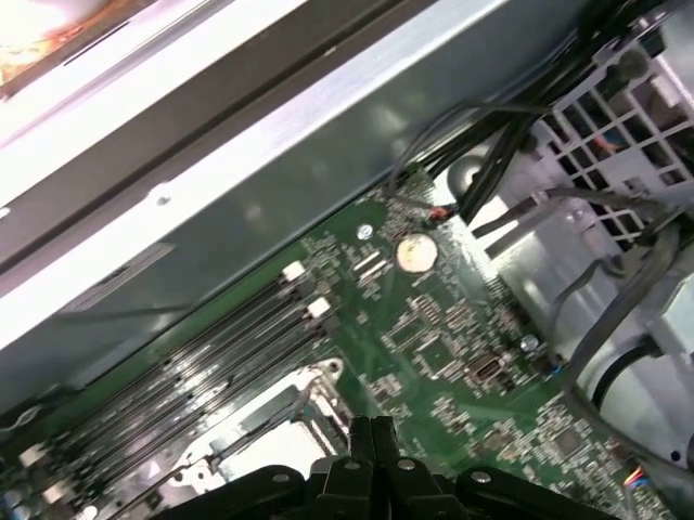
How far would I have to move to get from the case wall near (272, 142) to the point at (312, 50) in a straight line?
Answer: 1.6 centimetres
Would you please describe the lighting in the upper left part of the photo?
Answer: It is very bright there, with strong glare and overexposed areas.
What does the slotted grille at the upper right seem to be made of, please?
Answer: Metal
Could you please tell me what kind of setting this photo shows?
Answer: Inside an open computer case
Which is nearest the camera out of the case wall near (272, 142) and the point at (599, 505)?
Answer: The case wall near (272, 142)
